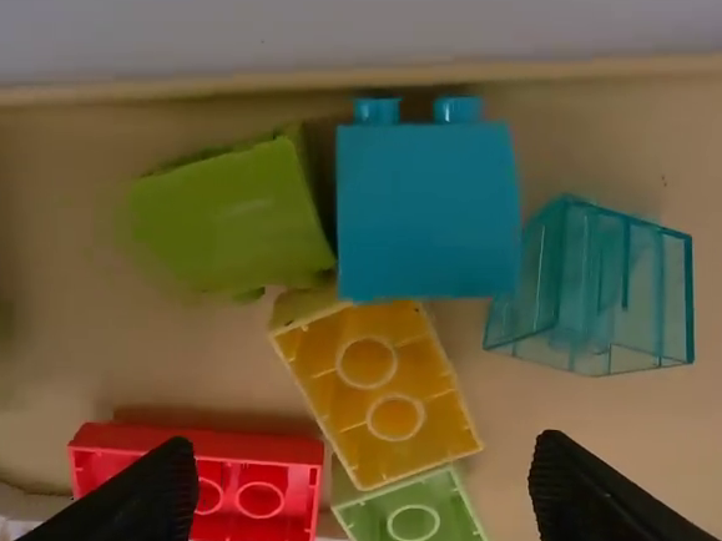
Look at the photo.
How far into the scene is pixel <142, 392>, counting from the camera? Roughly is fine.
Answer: I'd say 5 inches.
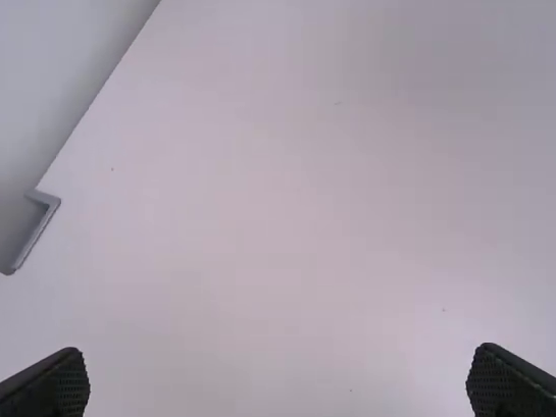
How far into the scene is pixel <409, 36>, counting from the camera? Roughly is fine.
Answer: I'd say 12 inches.
